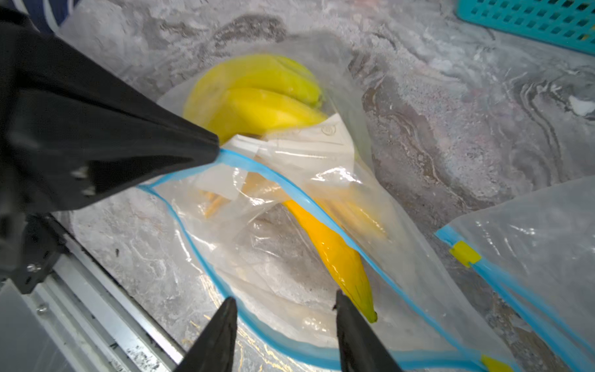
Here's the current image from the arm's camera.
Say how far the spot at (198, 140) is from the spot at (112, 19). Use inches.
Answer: 19.9 in
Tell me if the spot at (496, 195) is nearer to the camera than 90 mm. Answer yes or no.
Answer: no
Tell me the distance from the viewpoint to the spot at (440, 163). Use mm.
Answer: 237 mm
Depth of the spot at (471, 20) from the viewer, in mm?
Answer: 267 mm
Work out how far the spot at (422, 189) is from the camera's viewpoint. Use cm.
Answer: 23.3 cm
